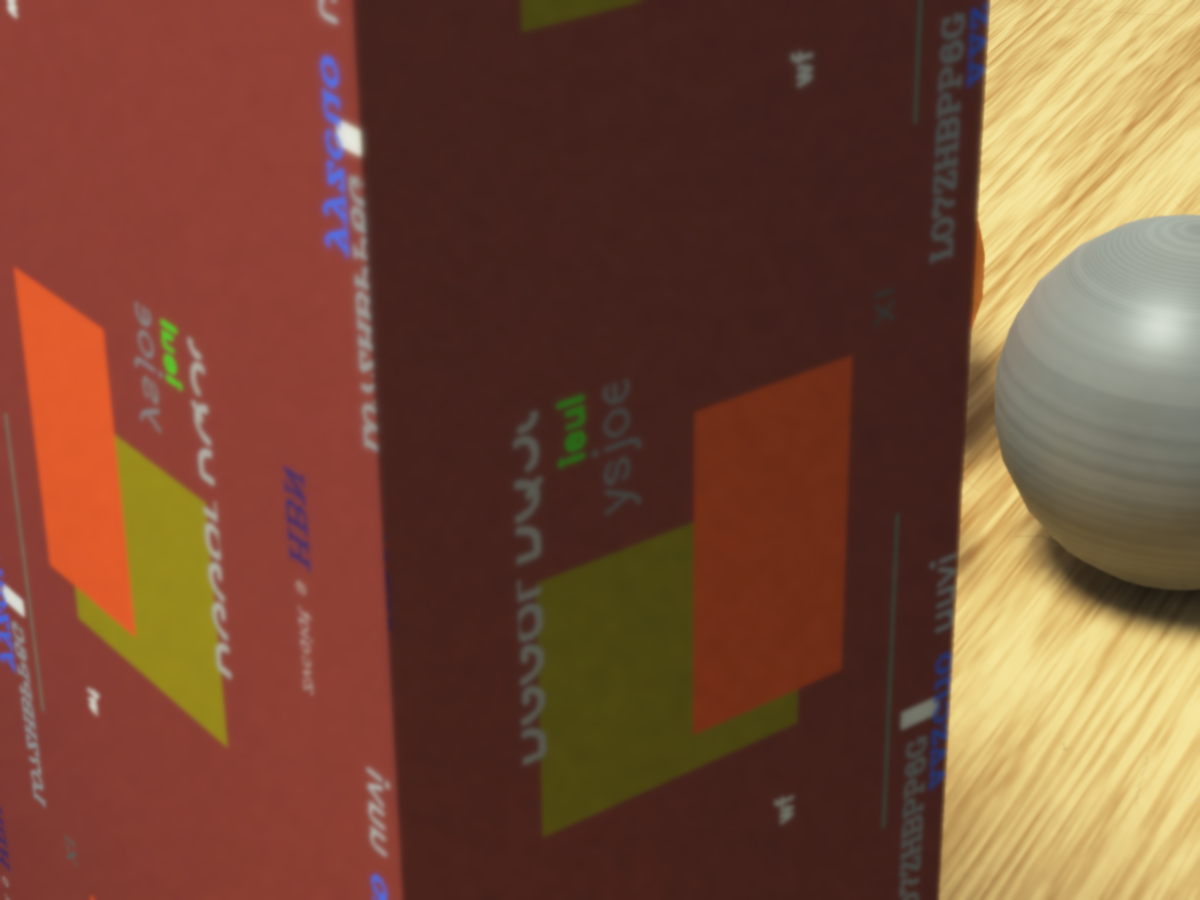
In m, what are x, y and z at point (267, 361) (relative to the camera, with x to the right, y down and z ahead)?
(-0.027, -0.007, 0.222)

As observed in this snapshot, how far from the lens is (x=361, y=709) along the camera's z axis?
0.745ft

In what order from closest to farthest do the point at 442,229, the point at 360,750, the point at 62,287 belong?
the point at 442,229
the point at 360,750
the point at 62,287

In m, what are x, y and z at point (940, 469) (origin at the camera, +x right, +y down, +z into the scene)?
(0.032, 0.002, 0.254)

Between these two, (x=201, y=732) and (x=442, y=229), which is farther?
(x=201, y=732)

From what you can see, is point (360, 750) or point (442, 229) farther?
point (360, 750)

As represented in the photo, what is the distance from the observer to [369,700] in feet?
0.739

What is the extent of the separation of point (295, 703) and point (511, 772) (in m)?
0.020

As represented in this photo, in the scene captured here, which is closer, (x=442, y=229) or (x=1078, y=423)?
(x=442, y=229)

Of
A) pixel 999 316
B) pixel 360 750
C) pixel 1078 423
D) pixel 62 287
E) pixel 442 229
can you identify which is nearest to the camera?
pixel 442 229

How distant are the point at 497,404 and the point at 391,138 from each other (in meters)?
0.026

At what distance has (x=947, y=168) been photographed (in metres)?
0.239

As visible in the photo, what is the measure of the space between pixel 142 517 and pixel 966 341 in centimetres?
7.7

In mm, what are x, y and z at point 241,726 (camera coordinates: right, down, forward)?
(-33, 25, 248)

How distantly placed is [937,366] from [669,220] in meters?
0.038

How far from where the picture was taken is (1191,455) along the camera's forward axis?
1.272ft

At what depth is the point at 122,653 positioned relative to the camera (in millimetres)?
266

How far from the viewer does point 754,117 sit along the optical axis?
0.731 feet

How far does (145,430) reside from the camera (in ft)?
0.808

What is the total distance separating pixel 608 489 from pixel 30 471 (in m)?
0.072

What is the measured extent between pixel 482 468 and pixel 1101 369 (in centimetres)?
19.2

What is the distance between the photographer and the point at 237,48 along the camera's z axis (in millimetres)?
211

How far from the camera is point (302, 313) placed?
215 mm
